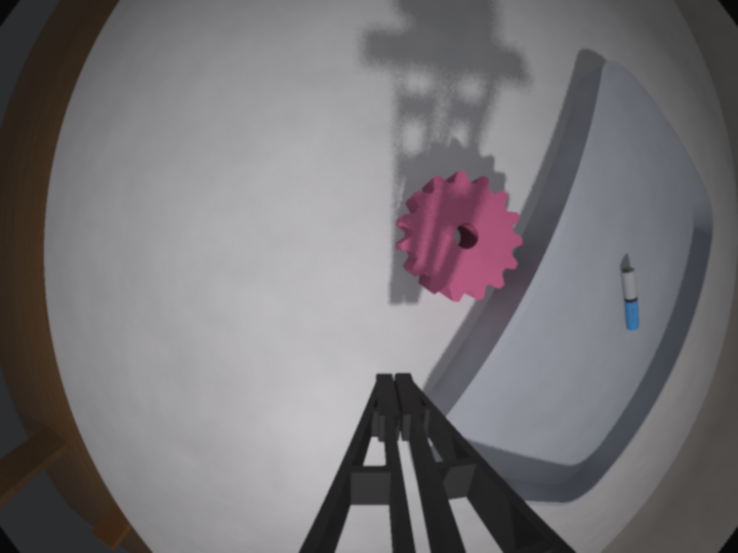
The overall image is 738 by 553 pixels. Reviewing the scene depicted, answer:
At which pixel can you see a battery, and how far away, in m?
(630, 298), 0.124 m

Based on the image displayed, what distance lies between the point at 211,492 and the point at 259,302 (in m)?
0.177

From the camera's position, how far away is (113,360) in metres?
0.135

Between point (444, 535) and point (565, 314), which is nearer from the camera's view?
point (444, 535)

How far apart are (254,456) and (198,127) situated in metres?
0.203

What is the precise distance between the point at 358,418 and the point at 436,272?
92 millimetres

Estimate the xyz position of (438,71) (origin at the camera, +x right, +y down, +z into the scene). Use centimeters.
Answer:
(3.7, -11.1, 11.8)

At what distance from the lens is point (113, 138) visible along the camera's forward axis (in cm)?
11.6

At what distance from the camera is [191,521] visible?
0.157m

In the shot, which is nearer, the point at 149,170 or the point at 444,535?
the point at 444,535

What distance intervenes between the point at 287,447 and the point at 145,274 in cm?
13.6

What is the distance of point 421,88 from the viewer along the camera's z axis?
11.9cm

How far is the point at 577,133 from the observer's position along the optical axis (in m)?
0.107

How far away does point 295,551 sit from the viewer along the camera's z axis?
0.161 metres

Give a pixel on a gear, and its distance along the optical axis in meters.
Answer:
(439, 237), 0.107 meters

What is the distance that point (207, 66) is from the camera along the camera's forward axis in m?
0.113

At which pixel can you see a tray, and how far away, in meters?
[576,314], 0.133 meters

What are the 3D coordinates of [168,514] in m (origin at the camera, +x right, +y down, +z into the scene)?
(-0.211, 0.251, 0.157)

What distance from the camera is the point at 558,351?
0.135m

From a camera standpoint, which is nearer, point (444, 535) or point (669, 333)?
point (444, 535)
